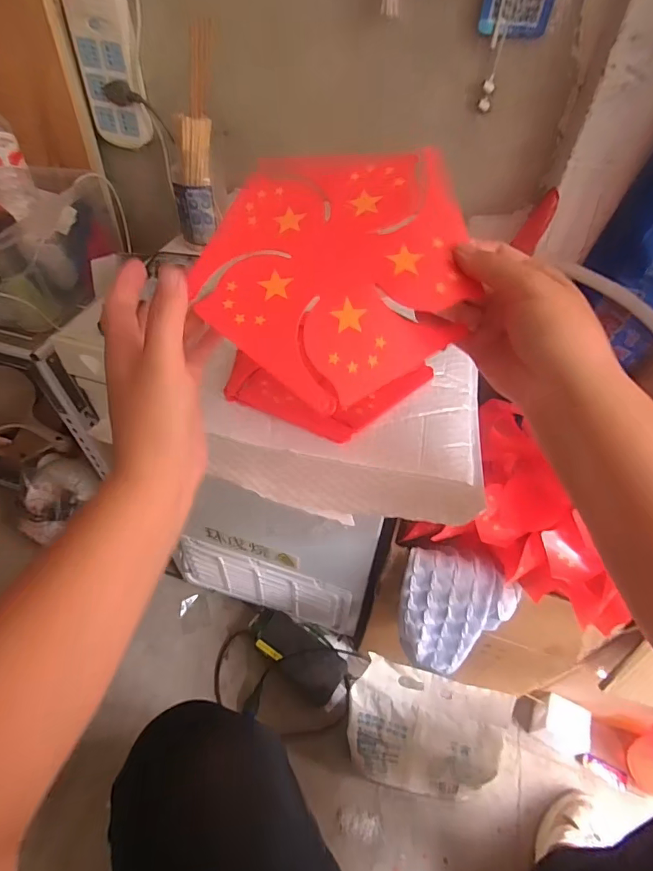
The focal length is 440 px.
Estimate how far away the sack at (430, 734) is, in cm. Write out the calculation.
Edges: (348, 710), (501, 758)
Real size ≈ 23.5 cm
Size in the image = sqrt((501 - 348)^2 + (758 - 710)^2) = 160 px
Depth = focal length * real size / size in the image = 440 * 23.5 / 160 = 64.6 cm
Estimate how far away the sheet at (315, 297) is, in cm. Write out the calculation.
Edges: (339, 157), (339, 443)
Real size ≈ 18.5 cm
Size in the image = 443 - 157 = 286 px
Depth = focal length * real size / size in the image = 440 * 18.5 / 286 = 28.5 cm
